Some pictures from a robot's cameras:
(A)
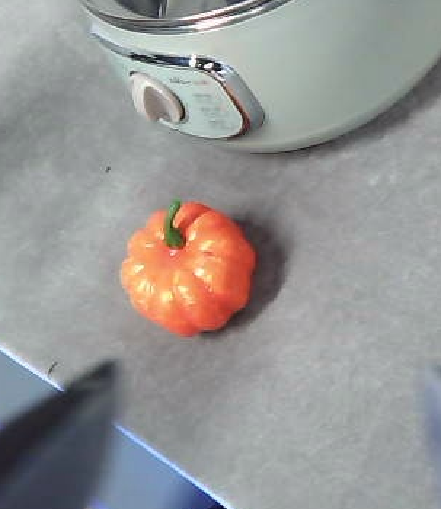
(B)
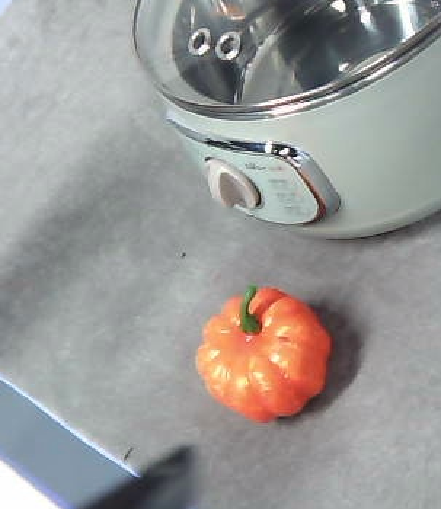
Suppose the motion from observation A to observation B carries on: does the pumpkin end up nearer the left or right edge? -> Right
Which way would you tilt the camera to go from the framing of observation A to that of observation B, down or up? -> Up
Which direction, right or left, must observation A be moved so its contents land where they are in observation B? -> Right
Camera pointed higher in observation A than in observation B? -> No
